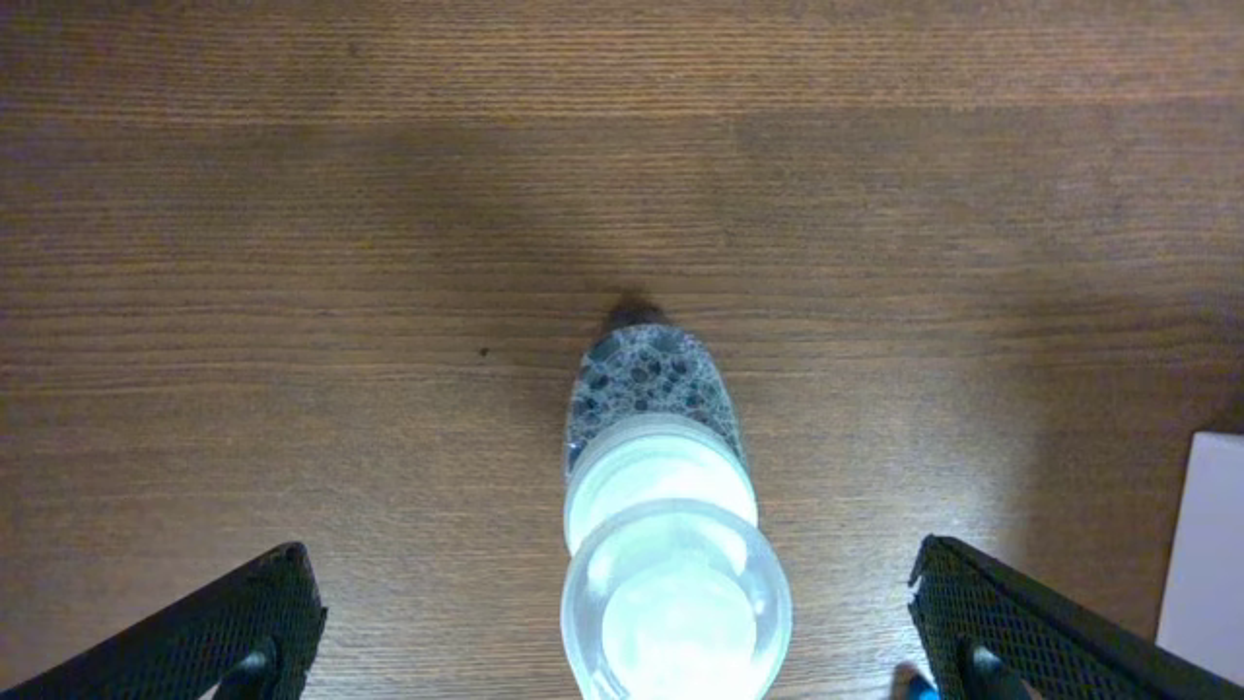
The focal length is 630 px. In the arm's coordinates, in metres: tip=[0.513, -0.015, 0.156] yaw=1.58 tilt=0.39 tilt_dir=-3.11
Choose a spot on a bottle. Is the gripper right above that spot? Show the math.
Bottle: pixel (675, 594)
Where the gripper would land: (618, 573)
Error right in the picture ≈ 0.008 m
Error up in the picture ≈ -0.002 m
Picture right, in the arm's axes = (cos(yaw), sin(yaw)) = (cos(1.58), sin(1.58)) = (-0.009, 1.000)
Picture up, in the arm's axes = (-sin(yaw), cos(yaw)) = (-1.000, -0.009)
Move = error right * picture right + error up * picture up = 0.008 * (-0.009, 1.000) + (-0.002) * (-1.000, -0.009) = (0.002, 0.008) m
New position = tip + move = (0.513, -0.015) + (0.002, 0.008) = (0.515, -0.007) m
Length of the move = sqrt(0.002^2 + 0.008^2) = 0.008 m
Lined up (within 0.02 m)? 0.008 < 0.02, so yes
